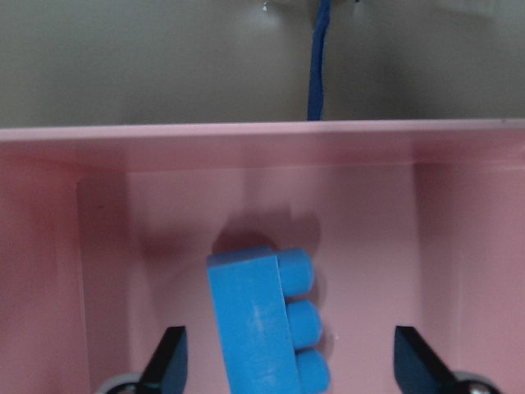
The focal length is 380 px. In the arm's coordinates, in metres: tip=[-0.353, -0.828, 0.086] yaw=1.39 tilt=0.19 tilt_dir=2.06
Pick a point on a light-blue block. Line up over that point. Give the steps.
Light-blue block: at (263, 330)
Going straight down, the gripper lands at: (274, 303)
Offset right in the image ≈ -0.007 m
Offset up in the image ≈ -0.014 m
Image right, in the arm's axes = (cos(yaw), sin(yaw)) = (cos(1.39), sin(1.39)) = (0.180, 0.984)
Image up, in the arm's axes = (-sin(yaw), cos(yaw)) = (-0.984, 0.180)
Move = offset right × image right + offset up × image up = -0.007 × (0.180, 0.984) + (-0.014) × (-0.984, 0.180) = (0.013, -0.009) m
Target = tip + move = (-0.353, -0.828) + (0.013, -0.009) = (-0.340, -0.837) m
Distance to move = √(0.013² + (-0.009)²) = 0.016 m
Already lined up (within 0.02 m)? 0.016 < 0.02, so yes
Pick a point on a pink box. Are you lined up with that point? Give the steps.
Pink box: at (405, 211)
Going straight down, the gripper lands at: (274, 303)
Offset right in the image ≈ 0.096 m
Offset up in the image ≈ 0.048 m
Image right, in the arm's axes = (cos(yaw), sin(yaw)) = (cos(1.39), sin(1.39)) = (0.180, 0.984)
Image up, in the arm's axes = (-sin(yaw), cos(yaw)) = (-0.984, 0.180)
Move = offset right × image right + offset up × image up = 0.096 × (0.180, 0.984) + 0.048 × (-0.984, 0.180) = (-0.030, 0.103) m
Target = tip + move = (-0.353, -0.828) + (-0.030, 0.103) = (-0.383, -0.725) m
Distance to move = √((-0.030)² + 0.103²) = 0.107 m
Lined up (within 0.02 m)? 0.107 ≥ 0.02, so no
